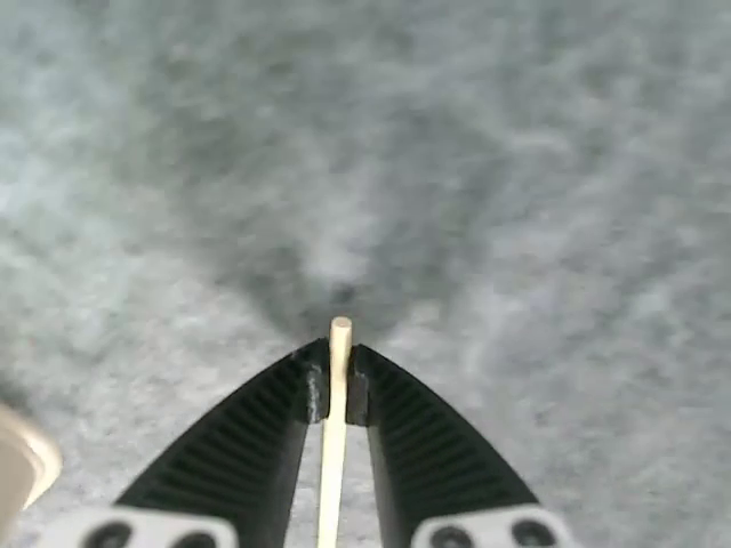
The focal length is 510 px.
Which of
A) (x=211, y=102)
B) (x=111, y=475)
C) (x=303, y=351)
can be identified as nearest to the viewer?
(x=211, y=102)

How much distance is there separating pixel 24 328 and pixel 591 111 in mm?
134

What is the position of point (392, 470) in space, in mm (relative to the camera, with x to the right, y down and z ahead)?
(3, 35, 91)

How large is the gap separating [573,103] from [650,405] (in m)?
0.09

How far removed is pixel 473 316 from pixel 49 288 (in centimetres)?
9.8

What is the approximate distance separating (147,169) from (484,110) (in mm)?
68

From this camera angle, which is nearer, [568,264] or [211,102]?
[211,102]

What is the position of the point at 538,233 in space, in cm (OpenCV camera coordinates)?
(3.6, -0.9, 11.6)

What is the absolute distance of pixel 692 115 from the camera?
0.11 m

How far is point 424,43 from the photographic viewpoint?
0.09 m

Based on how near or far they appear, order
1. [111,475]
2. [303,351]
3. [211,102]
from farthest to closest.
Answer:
[111,475] > [303,351] > [211,102]

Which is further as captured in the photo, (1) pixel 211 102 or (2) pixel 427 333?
(2) pixel 427 333

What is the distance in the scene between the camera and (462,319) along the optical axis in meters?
0.13

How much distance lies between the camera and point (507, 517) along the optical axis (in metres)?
0.08

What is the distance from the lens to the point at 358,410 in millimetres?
113

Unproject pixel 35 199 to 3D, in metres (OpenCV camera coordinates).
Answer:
(-0.069, -0.015, 0.105)

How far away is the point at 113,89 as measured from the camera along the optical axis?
9.5 centimetres

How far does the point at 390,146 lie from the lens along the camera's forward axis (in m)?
0.10

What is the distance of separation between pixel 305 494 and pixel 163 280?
0.270ft

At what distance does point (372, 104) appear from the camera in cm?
9.9

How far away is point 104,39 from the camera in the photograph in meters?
0.09

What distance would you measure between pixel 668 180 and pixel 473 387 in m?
0.07

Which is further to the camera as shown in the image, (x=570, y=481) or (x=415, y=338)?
(x=570, y=481)
